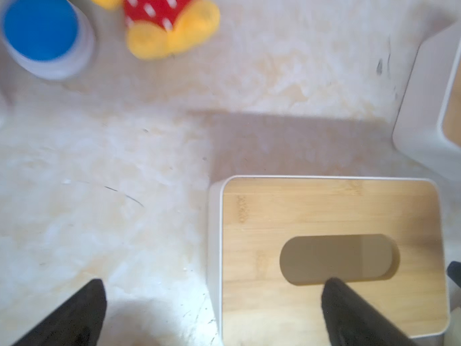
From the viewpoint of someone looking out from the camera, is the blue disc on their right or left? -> left
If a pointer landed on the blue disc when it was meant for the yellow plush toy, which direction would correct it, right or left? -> right
